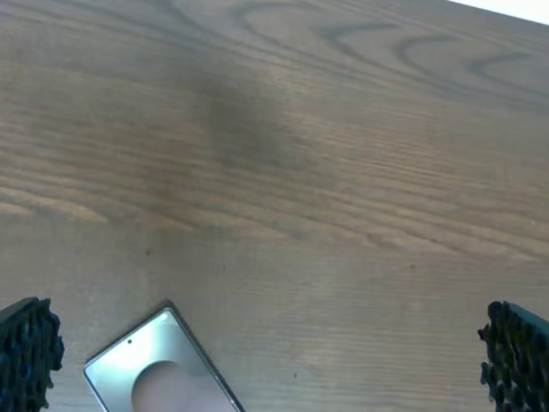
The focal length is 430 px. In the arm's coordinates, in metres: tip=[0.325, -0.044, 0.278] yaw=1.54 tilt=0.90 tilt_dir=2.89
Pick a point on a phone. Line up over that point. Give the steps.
Phone: pixel (153, 374)
Going straight down, the gripper lands at: (184, 350)
Offset right in the image ≈ -0.021 m
Offset up in the image ≈ -0.018 m
Image right, in the arm's axes = (cos(yaw), sin(yaw)) = (cos(1.54), sin(1.54)) = (0.031, 1.000)
Image up, in the arm's axes = (-sin(yaw), cos(yaw)) = (-1.000, 0.031)
Move = offset right × image right + offset up × image up = -0.021 × (0.031, 1.000) + (-0.018) × (-1.000, 0.031) = (0.017, -0.022) m
New position = tip + move = (0.325, -0.044) + (0.017, -0.022) = (0.342, -0.066) m
Length of the move = √(0.017² + (-0.022)²) = 0.028 m
Already lined up (within 0.02 m)? 0.028 ≥ 0.02, so no
